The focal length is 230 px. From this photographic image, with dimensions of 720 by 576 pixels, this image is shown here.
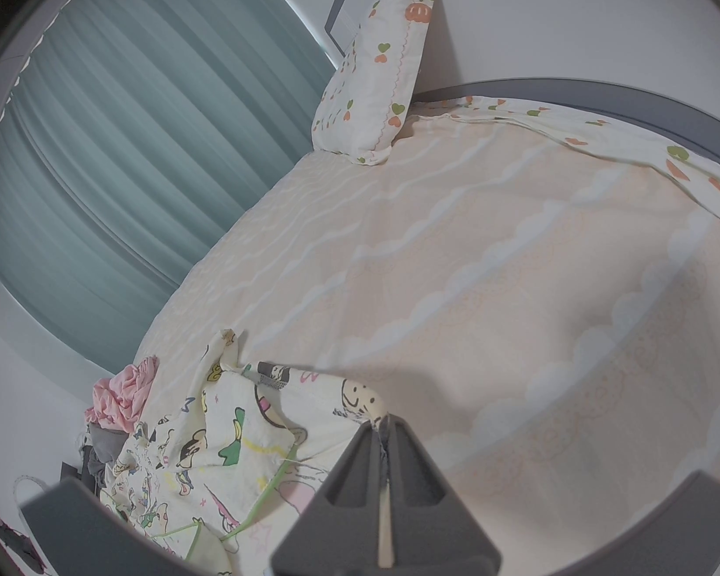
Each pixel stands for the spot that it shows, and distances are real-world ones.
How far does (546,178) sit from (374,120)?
0.330 meters

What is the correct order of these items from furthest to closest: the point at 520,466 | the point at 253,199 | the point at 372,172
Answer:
the point at 253,199
the point at 372,172
the point at 520,466

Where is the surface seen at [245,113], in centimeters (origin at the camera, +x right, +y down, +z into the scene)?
(-63.6, -95.4, 99.9)

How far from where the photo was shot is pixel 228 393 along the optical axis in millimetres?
142

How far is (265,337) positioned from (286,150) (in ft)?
4.428

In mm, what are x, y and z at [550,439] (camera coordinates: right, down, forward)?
(72, 57, 58)

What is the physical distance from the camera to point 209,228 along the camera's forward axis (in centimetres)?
129.4

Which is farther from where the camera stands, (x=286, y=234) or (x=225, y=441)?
(x=286, y=234)

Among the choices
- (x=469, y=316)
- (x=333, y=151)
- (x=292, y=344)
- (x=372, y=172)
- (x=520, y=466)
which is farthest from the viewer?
(x=333, y=151)

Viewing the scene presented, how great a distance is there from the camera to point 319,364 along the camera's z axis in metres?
0.147

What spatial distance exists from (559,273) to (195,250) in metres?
1.760

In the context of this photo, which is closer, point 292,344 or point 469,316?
point 469,316

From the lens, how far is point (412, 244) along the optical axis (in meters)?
0.171

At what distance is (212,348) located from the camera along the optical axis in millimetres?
196

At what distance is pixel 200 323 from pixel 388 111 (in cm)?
52.0

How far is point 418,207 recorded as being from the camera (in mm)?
199

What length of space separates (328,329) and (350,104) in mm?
437

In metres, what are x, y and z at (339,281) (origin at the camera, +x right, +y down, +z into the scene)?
(-0.017, -0.005, 0.192)

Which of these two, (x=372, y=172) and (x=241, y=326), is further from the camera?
(x=372, y=172)

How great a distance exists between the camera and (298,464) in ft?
0.339

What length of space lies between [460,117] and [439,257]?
0.291 meters

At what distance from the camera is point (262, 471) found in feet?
0.318

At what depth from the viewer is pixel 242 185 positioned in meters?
1.221
